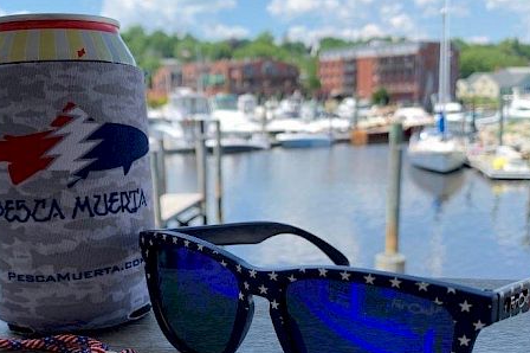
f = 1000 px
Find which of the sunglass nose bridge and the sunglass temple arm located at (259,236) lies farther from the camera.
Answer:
The sunglass temple arm.
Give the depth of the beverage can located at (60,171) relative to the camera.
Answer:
About 14.1 inches.
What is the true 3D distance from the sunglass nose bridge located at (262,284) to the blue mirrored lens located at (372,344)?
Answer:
About 1.7 inches.
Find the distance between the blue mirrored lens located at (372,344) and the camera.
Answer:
About 12.4 inches.
